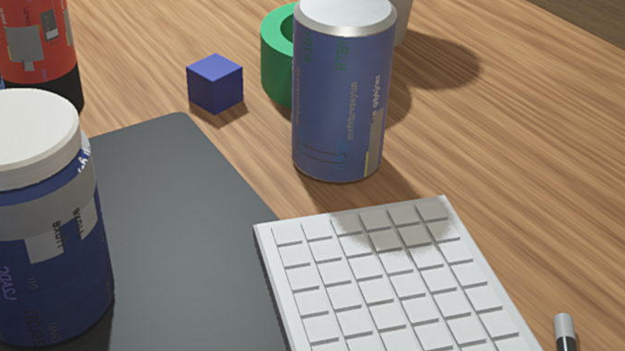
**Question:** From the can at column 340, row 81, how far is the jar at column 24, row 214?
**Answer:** around 21.2 cm

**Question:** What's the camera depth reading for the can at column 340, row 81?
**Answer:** around 47.8 cm

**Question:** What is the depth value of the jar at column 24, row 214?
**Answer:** around 35.3 cm

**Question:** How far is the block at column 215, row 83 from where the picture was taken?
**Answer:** around 57.9 cm

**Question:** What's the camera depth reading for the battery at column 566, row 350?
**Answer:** around 41.4 cm

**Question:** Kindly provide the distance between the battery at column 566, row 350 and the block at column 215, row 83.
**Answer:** around 31.4 cm

